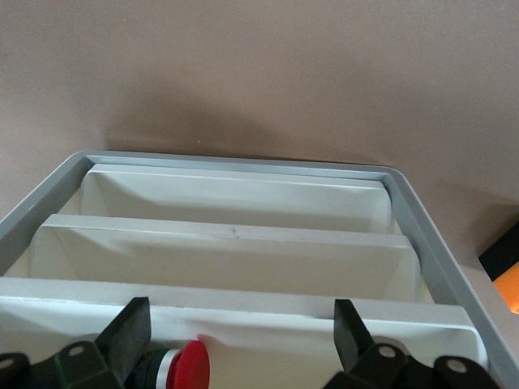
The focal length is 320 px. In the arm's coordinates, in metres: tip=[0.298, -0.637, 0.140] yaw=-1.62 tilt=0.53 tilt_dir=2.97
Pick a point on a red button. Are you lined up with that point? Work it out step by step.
Red button: pixel (192, 369)
Spot straight below the gripper: (242, 316)
Error right in the picture ≈ -0.021 m
Error up in the picture ≈ -0.006 m
Picture right, in the arm's axes = (cos(yaw), sin(yaw)) = (cos(-1.62), sin(-1.62)) = (-0.049, -0.999)
Picture up, in the arm's axes = (-sin(yaw), cos(yaw)) = (0.999, -0.049)
Move = error right · picture right + error up · picture up = -0.021 · (-0.049, -0.999) + (-0.006) · (0.999, -0.049) = (-0.005, 0.021) m
Target = tip + move = (0.298, -0.637) + (-0.005, 0.021) = (0.293, -0.616) m
Length of the move = √((-0.005)² + 0.021²) = 0.022 m
Lined up (within 0.02 m)? 0.022 ≥ 0.02, so no
